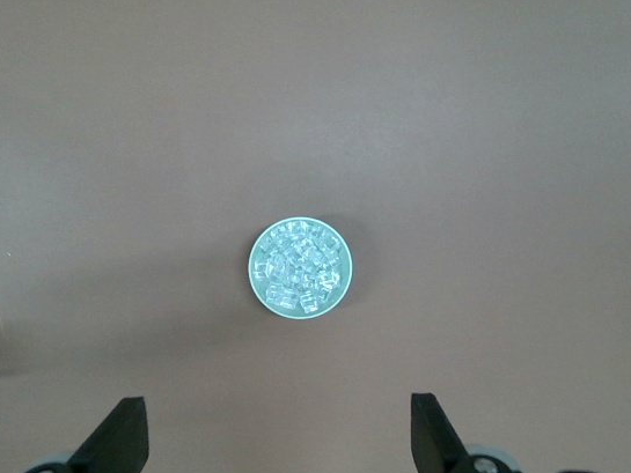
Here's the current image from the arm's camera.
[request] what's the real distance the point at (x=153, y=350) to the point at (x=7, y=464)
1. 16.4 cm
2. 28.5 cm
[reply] 2
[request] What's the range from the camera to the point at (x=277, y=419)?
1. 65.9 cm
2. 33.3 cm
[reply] 1
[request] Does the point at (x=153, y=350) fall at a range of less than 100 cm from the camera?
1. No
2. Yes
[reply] 2
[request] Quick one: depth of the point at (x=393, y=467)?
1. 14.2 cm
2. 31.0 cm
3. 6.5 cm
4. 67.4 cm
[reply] 4
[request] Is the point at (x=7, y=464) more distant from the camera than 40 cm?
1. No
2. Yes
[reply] 2
